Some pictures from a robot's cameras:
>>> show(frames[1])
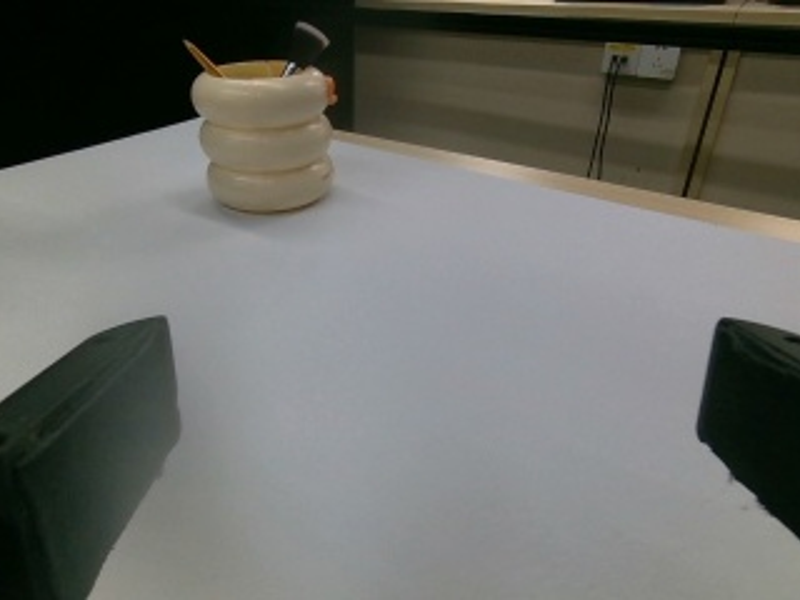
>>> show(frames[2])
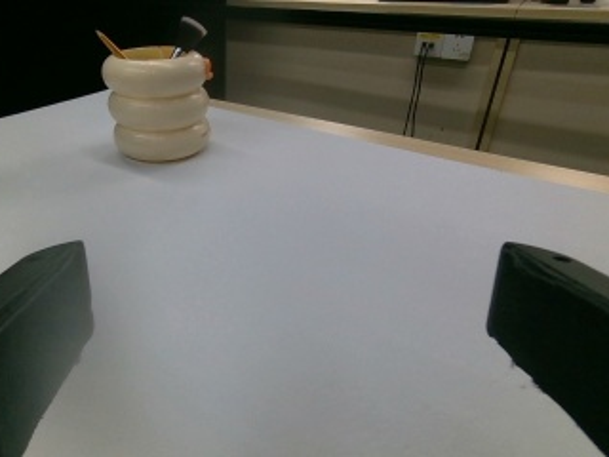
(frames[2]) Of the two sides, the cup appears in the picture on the left.
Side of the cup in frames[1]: left.
